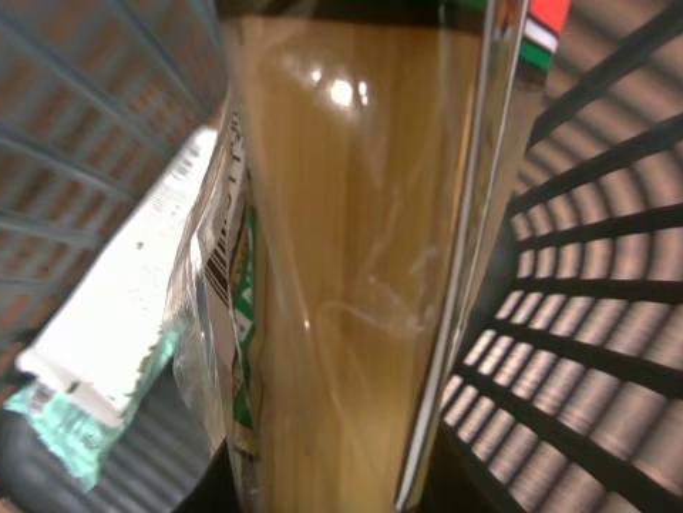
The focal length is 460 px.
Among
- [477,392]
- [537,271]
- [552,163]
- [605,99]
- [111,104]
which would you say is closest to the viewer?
[605,99]

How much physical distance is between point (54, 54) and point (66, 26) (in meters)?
0.01

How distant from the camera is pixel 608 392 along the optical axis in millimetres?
179

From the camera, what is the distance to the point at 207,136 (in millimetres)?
278

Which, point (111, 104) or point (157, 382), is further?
point (157, 382)

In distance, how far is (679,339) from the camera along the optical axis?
0.17 metres

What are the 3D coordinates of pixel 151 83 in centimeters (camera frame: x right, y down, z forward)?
(-9.6, -8.7, 22.8)

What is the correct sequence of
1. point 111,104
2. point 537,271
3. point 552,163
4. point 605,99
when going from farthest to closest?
point 537,271 → point 552,163 → point 111,104 → point 605,99

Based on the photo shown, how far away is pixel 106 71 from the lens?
20.2cm

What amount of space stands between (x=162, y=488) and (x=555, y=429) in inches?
9.99

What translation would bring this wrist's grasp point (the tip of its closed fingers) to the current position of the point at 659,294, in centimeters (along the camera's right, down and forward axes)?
(13.1, -1.9, 9.2)

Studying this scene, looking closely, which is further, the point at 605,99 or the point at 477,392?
the point at 477,392

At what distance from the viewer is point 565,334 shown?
0.23 meters

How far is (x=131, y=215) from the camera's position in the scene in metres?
0.28

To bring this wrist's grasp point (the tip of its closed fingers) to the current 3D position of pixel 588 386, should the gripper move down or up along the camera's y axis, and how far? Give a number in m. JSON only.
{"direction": "down", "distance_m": 0.019}

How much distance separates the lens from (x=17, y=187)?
201 millimetres

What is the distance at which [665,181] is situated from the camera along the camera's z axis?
0.605 ft

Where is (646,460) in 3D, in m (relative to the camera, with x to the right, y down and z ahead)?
(0.096, 0.064, 0.147)

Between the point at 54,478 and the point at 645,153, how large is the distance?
0.39 m

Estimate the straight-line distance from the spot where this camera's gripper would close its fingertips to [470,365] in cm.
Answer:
21.4

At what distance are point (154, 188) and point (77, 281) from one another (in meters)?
0.07

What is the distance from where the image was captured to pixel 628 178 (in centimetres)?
20.1

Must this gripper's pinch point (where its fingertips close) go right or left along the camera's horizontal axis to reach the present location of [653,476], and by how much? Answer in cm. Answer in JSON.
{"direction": "right", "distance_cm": 9.9}

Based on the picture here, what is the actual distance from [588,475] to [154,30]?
254 millimetres

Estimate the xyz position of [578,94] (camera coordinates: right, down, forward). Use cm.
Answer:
(9.5, -6.5, 18.9)

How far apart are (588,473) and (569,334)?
75 millimetres

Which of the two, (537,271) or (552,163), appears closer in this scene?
(552,163)
